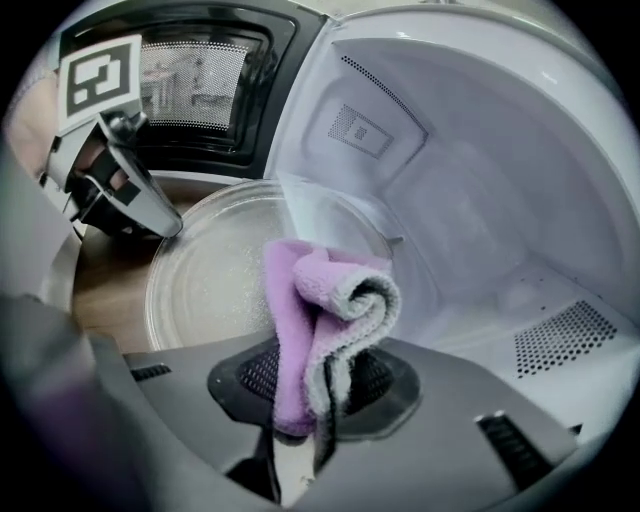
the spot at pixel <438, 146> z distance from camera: 211 mm.
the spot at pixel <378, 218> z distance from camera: 286 mm.
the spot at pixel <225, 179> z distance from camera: 199 mm.
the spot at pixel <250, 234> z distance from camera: 161 mm.
